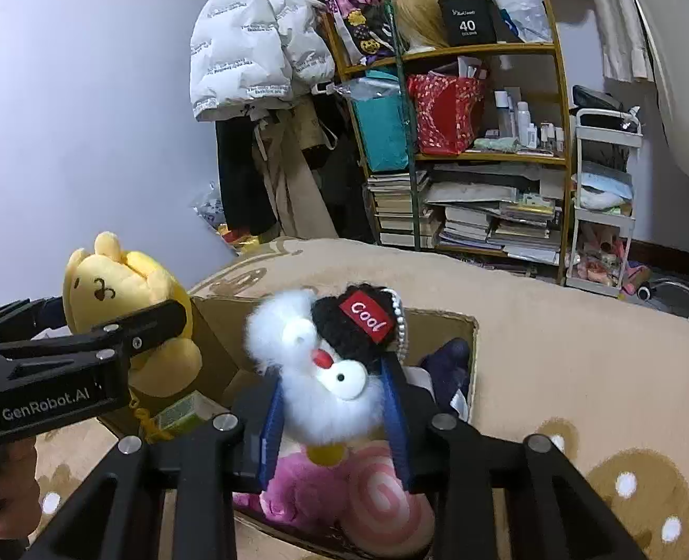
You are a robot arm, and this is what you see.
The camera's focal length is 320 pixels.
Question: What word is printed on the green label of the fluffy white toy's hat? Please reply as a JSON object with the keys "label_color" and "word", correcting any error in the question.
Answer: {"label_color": "red", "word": "Cool"}

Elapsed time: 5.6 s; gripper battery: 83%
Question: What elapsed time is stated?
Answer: 5.6 s

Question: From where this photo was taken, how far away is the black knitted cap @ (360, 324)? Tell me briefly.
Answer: Estimated at 0.108 m.

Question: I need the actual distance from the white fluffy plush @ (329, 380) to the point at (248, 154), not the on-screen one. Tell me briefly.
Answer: Just about 1.082 m.

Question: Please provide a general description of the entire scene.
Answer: Two black grippers are at work over an open cardboard box of soft toys, which rests on a beige patterned blanket. The gripper in front holds a fluffy white toy wearing a black hat, while the one on the left holds a yellow plush toy. In the background, clothes hang against a wall beside shelves filled with books, bags and bottles.

